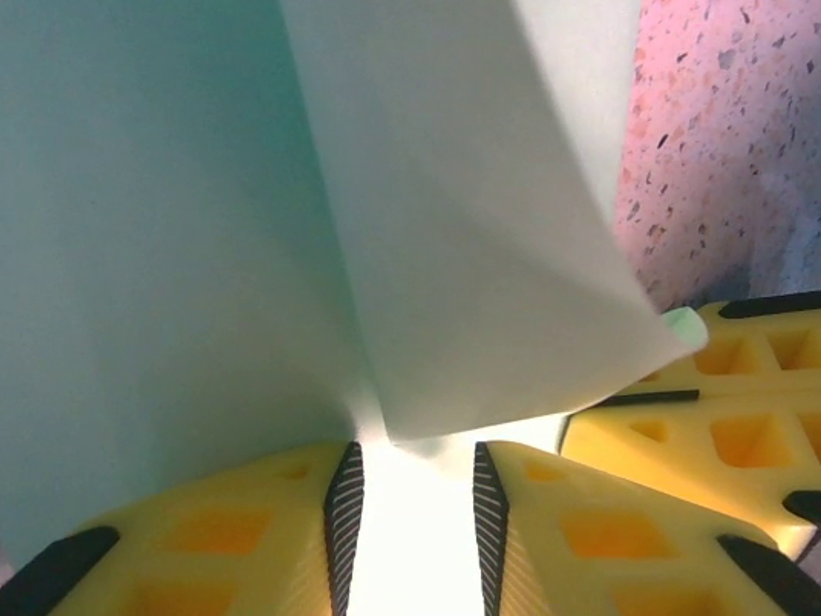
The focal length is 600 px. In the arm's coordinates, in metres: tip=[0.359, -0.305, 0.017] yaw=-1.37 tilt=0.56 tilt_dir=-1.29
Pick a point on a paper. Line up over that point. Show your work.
Paper: pixel (147, 186)
Spot straight below the gripper: (399, 447)
Offset right in the image ≈ -0.031 m
Offset up in the image ≈ 0.050 m
Image right, in the arm's axes = (cos(yaw), sin(yaw)) = (cos(-1.37), sin(-1.37)) = (0.199, -0.980)
Image up, in the arm's axes = (-sin(yaw), cos(yaw)) = (0.980, 0.199)
Move = offset right × image right + offset up × image up = -0.031 × (0.199, -0.980) + 0.050 × (0.980, 0.199) = (0.043, 0.040) m
Target = tip + move = (0.359, -0.305) + (0.043, 0.040) = (0.402, -0.265) m
Distance to move = √(0.043² + 0.040²) = 0.059 m
Lined up already (within 0.02 m)? 0.059 ≥ 0.02, so no
